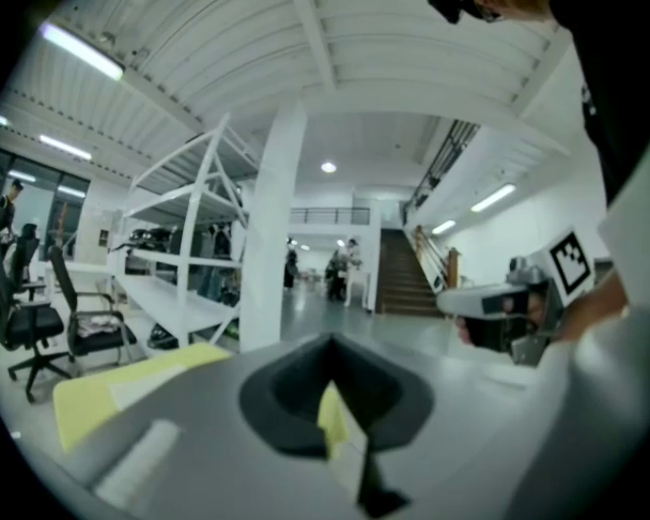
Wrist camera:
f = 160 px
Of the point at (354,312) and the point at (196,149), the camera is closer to the point at (196,149).
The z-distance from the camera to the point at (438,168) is 11 feet.
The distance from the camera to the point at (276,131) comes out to 4 feet.
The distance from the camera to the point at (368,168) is 21 feet.
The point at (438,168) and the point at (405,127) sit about 6 feet from each other.
